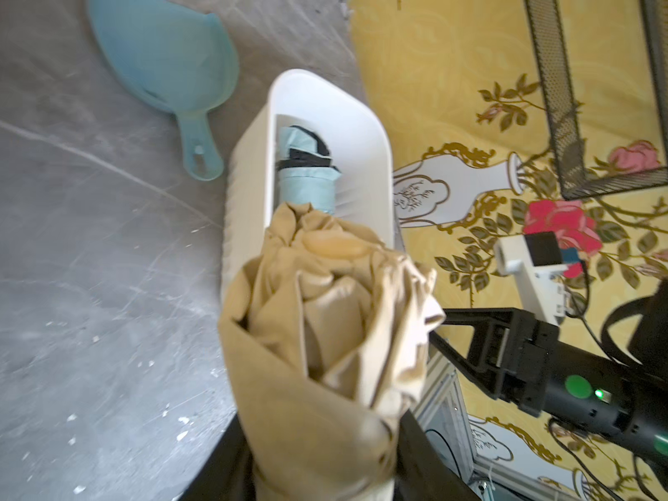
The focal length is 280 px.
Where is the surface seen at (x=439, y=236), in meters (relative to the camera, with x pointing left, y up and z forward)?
(-0.213, 0.028, 0.588)

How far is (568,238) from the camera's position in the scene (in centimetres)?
45.3

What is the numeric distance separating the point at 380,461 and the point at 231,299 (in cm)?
5.0

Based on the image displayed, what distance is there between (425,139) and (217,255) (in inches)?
17.17

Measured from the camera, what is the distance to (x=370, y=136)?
1.084 feet

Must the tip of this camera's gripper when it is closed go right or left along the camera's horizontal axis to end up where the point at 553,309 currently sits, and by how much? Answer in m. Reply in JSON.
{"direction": "right", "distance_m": 0.197}

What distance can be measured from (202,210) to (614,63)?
0.528 m

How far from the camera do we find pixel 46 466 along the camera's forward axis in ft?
0.701

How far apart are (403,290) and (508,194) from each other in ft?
1.666

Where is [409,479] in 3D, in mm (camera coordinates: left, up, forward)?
(-17, -49, 67)

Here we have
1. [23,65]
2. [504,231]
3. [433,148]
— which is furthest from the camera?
[433,148]

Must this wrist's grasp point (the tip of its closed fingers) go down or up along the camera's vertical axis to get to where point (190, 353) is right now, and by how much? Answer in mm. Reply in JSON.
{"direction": "down", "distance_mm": 54}

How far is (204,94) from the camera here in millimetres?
309

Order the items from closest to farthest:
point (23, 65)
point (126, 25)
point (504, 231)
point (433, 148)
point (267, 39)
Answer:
point (23, 65), point (126, 25), point (267, 39), point (504, 231), point (433, 148)

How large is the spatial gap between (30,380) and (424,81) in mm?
636

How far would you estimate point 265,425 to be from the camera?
2.43 inches

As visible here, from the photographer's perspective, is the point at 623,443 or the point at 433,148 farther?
the point at 433,148

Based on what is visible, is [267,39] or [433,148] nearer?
[267,39]

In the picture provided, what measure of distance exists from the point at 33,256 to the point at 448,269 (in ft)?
2.023

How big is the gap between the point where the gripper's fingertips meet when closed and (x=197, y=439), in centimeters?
27.5

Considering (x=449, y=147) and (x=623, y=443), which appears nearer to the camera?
(x=623, y=443)

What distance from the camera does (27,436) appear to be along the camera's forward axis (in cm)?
20.8

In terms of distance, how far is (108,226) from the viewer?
25.1 cm

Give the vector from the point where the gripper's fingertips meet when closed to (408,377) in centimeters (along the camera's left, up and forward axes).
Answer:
(-2.3, 2.0, -2.7)

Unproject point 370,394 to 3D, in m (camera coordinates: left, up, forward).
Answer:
(-0.008, -0.030, 0.063)

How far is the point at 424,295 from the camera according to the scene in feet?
0.238

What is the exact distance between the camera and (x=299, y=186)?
0.296 meters
